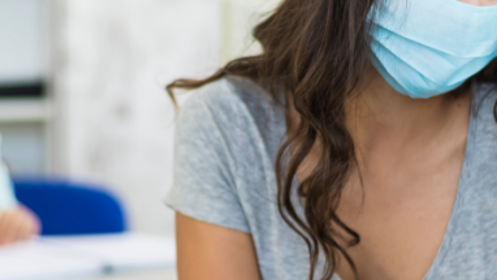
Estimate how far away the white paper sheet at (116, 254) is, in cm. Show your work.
Edge pixels: (45, 244), (172, 238)
Physical span: about 24.3 cm
Apparent span = sqrt((172 - 45)^2 + (244 - 238)^2) = 127 px
Focal length: about 1150 px
Distance = focal length * physical span / apparent span = 1150 * 24.3 / 127 = 220.0 cm
